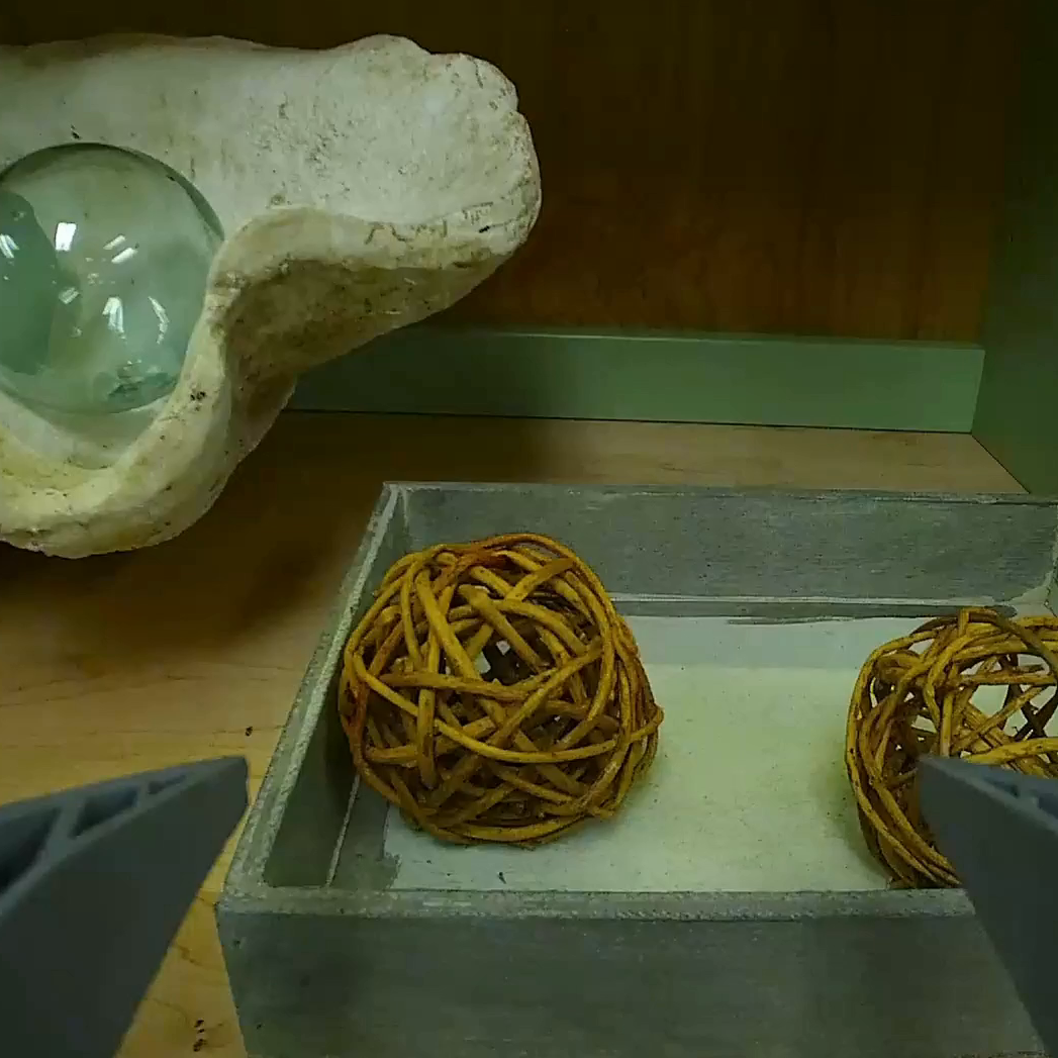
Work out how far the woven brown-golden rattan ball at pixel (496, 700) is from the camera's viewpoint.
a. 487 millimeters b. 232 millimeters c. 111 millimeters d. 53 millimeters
b.
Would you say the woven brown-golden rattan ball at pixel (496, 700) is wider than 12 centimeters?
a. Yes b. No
b.
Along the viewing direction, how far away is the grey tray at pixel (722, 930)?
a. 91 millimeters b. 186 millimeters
b.
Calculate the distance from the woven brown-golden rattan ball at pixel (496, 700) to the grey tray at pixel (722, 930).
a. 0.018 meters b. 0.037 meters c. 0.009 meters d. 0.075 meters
d.
